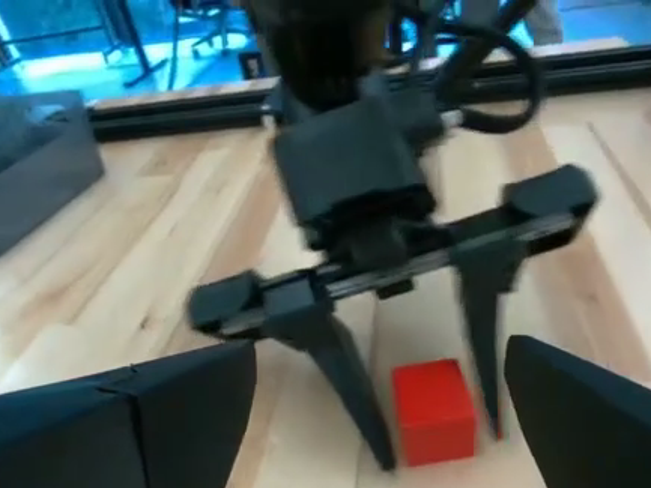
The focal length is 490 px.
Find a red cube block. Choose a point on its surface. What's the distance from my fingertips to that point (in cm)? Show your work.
Where the fingertips would meet: pixel (379, 360), depth ≈ 11.0 cm
Red cube block: pixel (435, 403), depth ≈ 20.0 cm
Forward = object depth - fingertip depth = 20.0 - 11.0 = 9.0 cm
Right of the fingertips ≈ 3.1 cm
Down from the fingertips ≈ 3.3 cm
Distance = √(forward² + right² + down²) = √(9.0² + 3.1² + 3.3²) = 10.1 cm
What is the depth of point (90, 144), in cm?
49.7
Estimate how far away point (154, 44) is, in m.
4.413
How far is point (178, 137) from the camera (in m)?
0.576
